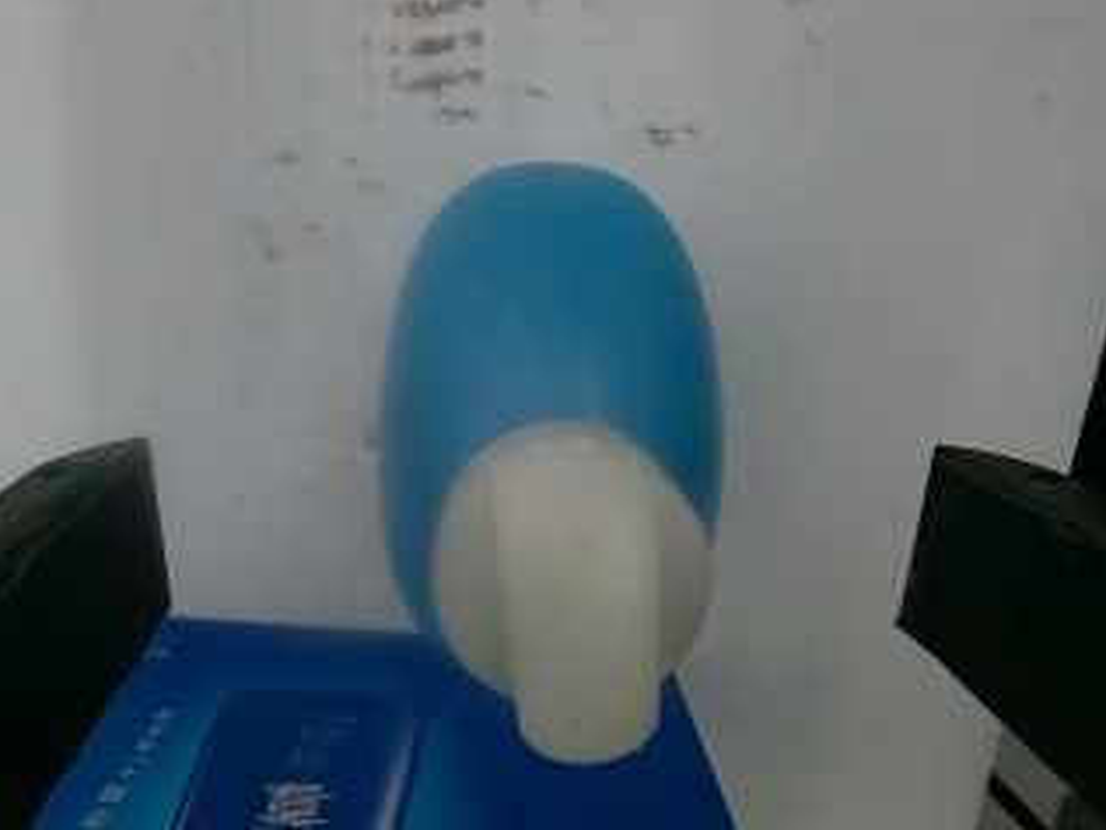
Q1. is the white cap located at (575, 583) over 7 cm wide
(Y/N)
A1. N.

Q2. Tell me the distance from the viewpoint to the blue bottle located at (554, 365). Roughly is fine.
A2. Approximately 10 cm.

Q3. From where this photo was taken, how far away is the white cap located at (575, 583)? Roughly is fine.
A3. It's about 8 cm away.

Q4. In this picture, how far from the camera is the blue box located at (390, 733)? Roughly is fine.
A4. Estimated at 24 cm.

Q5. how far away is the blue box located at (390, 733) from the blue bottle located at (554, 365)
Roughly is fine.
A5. It comes to 18 cm.

